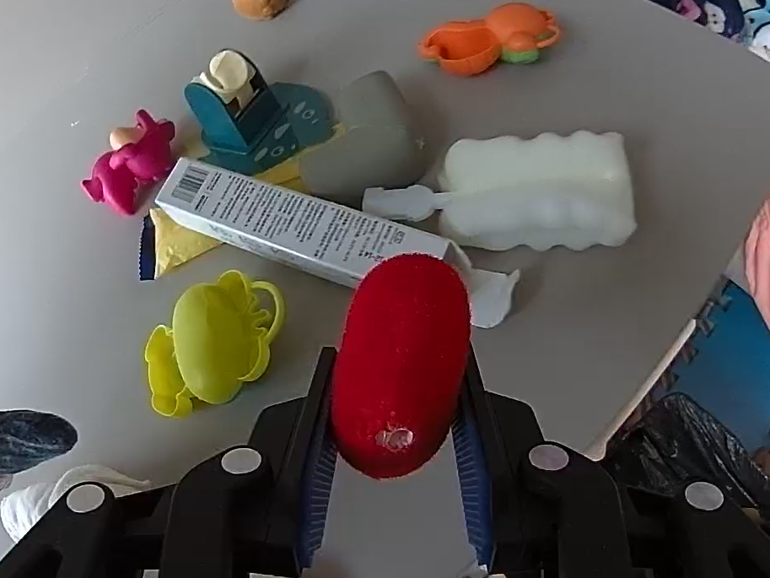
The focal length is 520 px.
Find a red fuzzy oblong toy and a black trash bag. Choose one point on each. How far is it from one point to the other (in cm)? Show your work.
Red fuzzy oblong toy: at (406, 326), depth ≈ 9.8 cm
Black trash bag: at (679, 444), depth ≈ 63.2 cm
Offset across the image ≈ 50.6 cm
Depth offset = 63.2 − 9.8 = 53.4 cm
Distance = √(offset across the image² + depth offset²) = √(50.6² + 53.4²) = 73.6 cm
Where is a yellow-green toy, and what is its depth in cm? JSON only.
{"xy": [215, 344], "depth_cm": 19.7}
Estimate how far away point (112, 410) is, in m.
0.224
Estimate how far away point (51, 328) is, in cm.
26.2
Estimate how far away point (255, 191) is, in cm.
22.3
